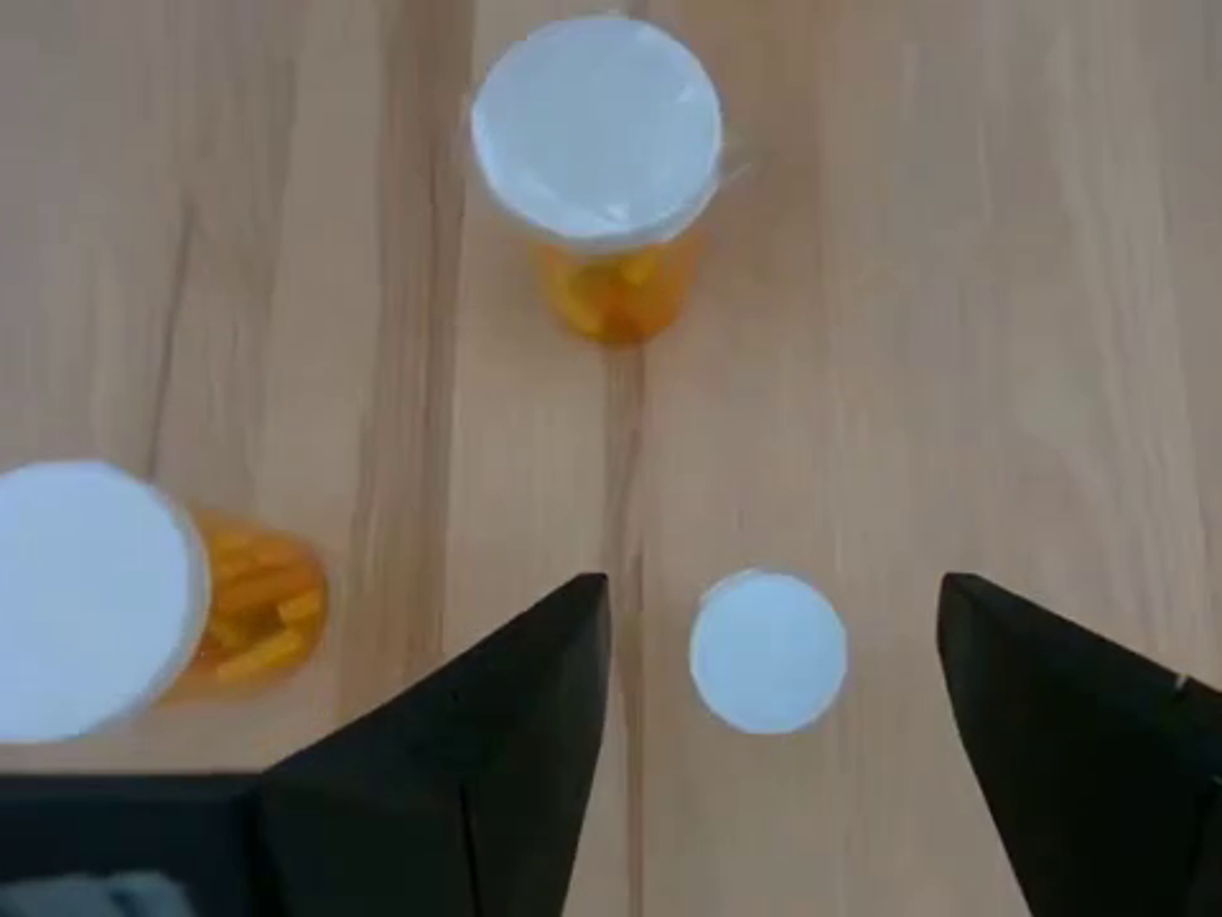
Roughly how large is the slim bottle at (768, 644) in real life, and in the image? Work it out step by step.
True size ≈ 2.6 cm
Edge pixels: (768, 571), (768, 732)
Size in pixels = 732 - 571 = 161 px
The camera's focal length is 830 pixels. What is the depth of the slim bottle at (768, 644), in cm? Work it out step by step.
Depth = focal length · true size / size in pixels = 830 · 2.6 / 161 = 13.4 cm
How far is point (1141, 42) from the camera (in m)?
0.230
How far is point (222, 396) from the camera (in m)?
0.203
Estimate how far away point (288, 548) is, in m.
0.187
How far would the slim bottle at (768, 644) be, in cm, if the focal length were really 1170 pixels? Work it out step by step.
Depth = focal length · true size / size in pixels = 1170 · 2.6 / 161 = 18.9 cm
